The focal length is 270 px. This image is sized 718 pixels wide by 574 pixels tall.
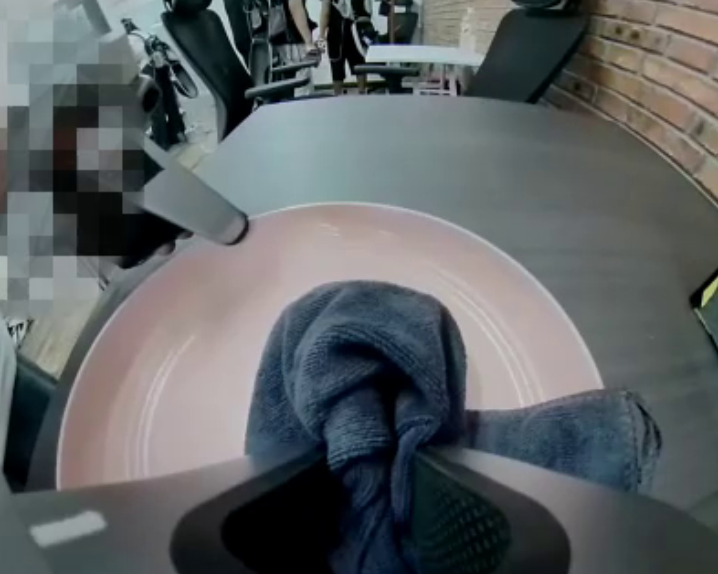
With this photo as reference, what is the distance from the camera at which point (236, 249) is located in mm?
175

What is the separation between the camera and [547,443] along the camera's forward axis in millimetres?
99

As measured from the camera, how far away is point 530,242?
0.633 ft

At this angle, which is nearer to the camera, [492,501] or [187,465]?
[492,501]

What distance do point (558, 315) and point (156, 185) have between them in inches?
8.61

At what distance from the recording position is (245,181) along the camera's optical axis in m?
0.29

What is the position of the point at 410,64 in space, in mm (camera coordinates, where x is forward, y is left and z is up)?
(957, -199, 921)

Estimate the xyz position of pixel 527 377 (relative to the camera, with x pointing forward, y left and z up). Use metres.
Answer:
(0.111, -0.078, -0.042)

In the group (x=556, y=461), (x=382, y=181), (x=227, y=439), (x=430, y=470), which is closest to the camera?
(x=430, y=470)

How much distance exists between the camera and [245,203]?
0.839 ft

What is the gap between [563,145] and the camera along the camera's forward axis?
12.77 inches

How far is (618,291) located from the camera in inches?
6.10

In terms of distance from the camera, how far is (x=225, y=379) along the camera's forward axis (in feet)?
0.45

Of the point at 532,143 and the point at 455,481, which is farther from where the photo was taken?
the point at 532,143

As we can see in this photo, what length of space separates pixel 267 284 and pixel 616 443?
0.698 ft

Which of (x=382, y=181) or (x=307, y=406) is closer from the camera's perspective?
(x=307, y=406)

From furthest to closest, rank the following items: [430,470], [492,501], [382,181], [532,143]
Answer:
[532,143], [382,181], [430,470], [492,501]

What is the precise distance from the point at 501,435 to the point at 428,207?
18.3cm

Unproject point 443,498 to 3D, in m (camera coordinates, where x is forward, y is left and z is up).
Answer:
(0.066, -0.024, -0.062)

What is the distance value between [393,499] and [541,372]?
0.09m

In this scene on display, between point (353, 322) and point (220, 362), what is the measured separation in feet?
0.31

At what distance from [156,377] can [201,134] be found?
3.73 meters

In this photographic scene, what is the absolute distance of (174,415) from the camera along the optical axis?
0.405 feet
